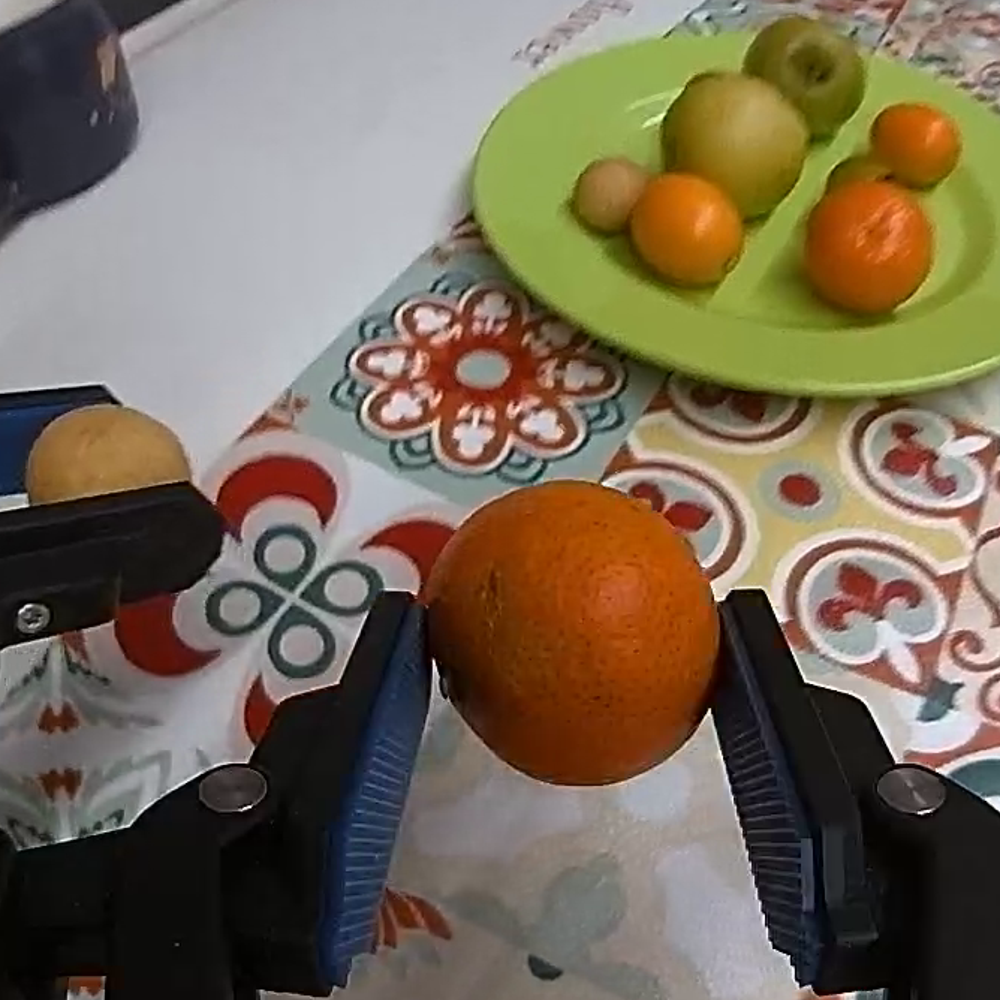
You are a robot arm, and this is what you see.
Input: Does the orange @ <575, 630> surpass 6.2cm in width? Return a boolean.
Output: False
